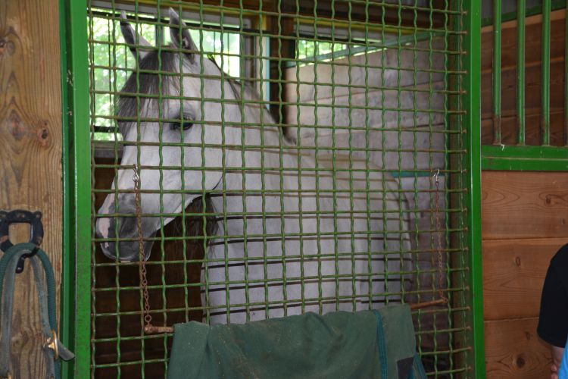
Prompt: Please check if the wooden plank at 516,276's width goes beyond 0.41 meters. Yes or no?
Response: No.

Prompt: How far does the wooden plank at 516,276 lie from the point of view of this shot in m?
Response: 2.35

